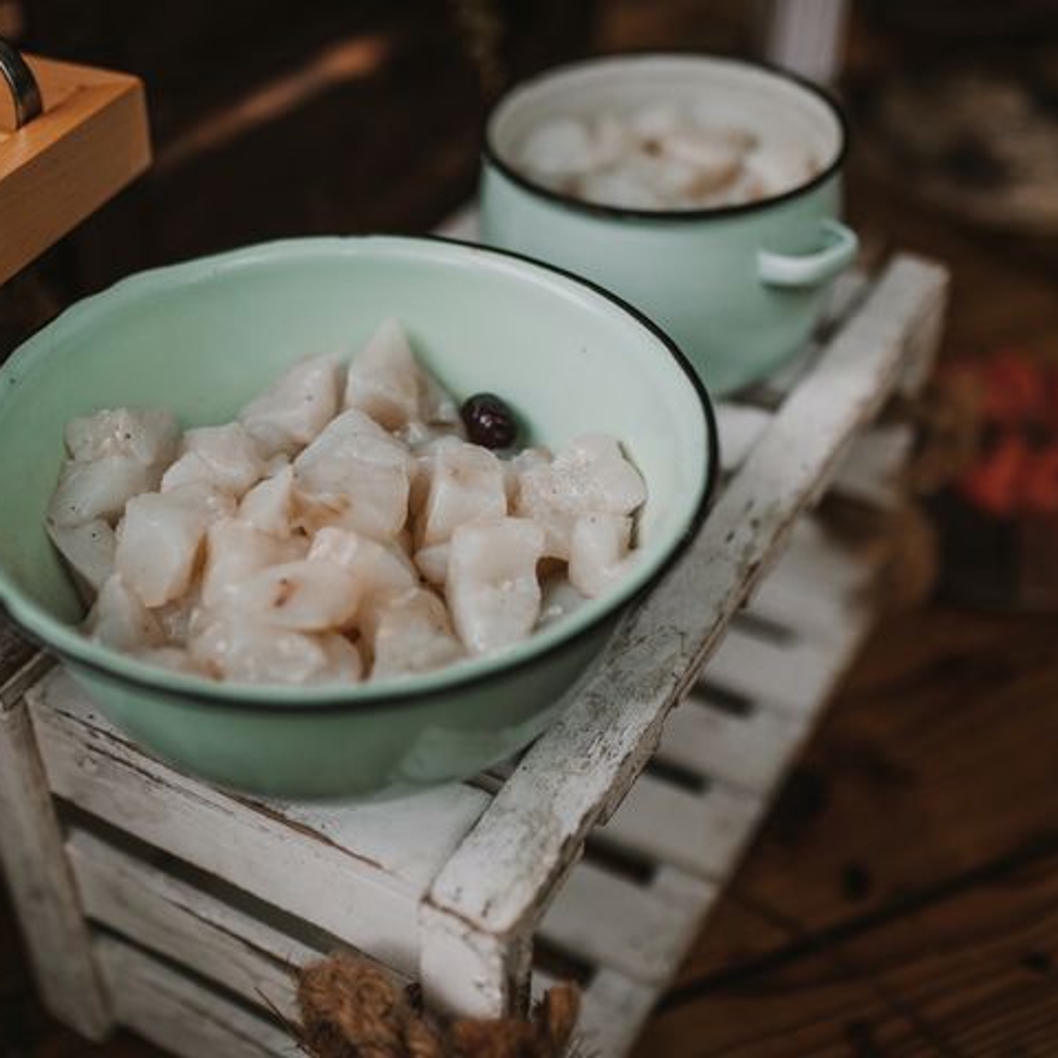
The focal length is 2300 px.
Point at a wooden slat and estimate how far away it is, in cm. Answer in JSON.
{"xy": [677, 622], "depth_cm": 83.9}
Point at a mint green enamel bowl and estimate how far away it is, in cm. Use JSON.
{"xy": [225, 369], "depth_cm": 85.5}
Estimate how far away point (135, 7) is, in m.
1.088
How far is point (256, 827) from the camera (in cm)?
79.7
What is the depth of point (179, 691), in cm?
68.7
